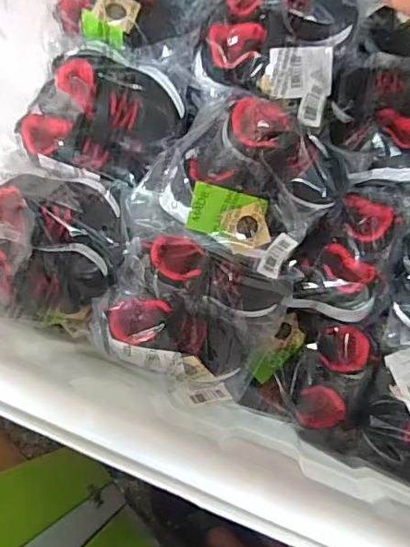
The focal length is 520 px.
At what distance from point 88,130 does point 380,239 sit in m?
0.351

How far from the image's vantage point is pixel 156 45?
626mm

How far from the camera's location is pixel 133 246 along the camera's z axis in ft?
1.909

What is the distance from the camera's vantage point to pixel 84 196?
0.599 m

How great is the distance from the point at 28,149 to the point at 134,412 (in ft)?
1.145

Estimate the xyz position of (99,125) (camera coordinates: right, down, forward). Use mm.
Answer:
(-118, -163, 627)

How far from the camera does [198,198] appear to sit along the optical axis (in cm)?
54.6

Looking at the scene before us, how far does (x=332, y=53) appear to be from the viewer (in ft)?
1.980

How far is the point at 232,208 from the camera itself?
542 mm

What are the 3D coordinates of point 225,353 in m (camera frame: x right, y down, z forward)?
(0.024, 0.088, 0.547)

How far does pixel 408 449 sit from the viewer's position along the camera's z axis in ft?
1.847

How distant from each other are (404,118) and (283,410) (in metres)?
0.363

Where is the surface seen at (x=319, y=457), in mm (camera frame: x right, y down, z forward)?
(127, 204, 545)

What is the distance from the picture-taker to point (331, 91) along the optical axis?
2.072ft

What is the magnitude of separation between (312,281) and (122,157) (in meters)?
0.258

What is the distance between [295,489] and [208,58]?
457 millimetres

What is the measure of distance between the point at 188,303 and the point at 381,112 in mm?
316

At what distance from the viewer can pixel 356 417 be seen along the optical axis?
60.5 cm
